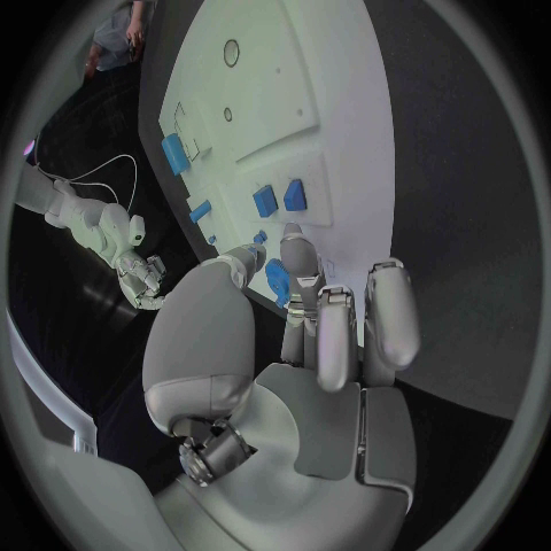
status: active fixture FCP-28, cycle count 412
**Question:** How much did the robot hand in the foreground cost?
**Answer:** Can't tell from the photo.

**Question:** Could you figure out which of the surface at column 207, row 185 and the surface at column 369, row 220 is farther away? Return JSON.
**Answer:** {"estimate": "surface at column 207, row 185"}

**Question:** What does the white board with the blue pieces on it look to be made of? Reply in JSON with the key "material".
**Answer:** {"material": "plastic"}

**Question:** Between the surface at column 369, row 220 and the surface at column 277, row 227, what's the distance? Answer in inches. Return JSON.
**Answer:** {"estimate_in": 4.3}

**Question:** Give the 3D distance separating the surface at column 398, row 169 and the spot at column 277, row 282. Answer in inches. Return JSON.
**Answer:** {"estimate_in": 7.3}

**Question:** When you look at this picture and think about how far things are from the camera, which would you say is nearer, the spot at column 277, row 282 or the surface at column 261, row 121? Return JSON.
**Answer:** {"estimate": "surface at column 261, row 121"}

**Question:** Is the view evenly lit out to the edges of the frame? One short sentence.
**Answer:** No, the corners fall off to black around the round lens view.

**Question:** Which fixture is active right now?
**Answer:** FCP-28

